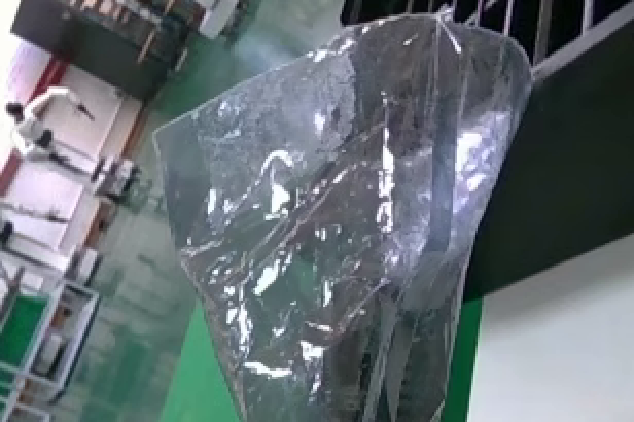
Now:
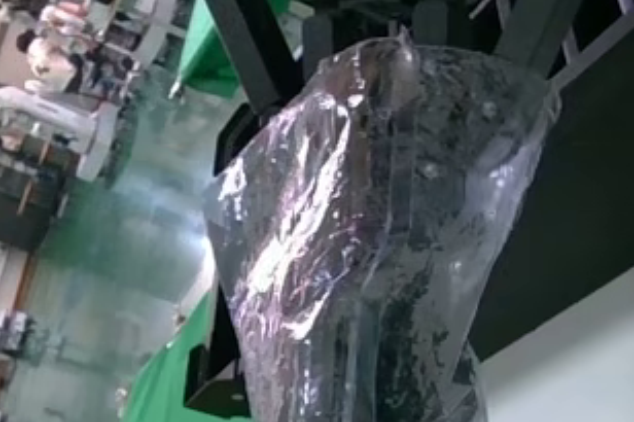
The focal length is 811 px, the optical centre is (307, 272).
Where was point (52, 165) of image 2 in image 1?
[177, 17]
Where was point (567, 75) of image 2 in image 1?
out of view
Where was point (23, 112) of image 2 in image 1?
out of view
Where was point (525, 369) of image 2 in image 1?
out of view
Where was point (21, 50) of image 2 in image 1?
out of view
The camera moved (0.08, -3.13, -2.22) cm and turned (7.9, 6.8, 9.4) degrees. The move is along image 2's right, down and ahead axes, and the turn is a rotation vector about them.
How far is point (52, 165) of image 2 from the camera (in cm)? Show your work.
In image 1: (177, 17)
Lens distortion: small
With the camera's turn undone = (177, 17) rotated by (-7.9, -6.8, -9.4) degrees = (51, 162)
Disparity in y = 162 - 165 = -3 px, too small to triangulate
Depth ≈ 717.7 cm
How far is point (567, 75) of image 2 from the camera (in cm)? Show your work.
In image 1: out of view, so can't triangulate
Depth ≈ 41.5 cm
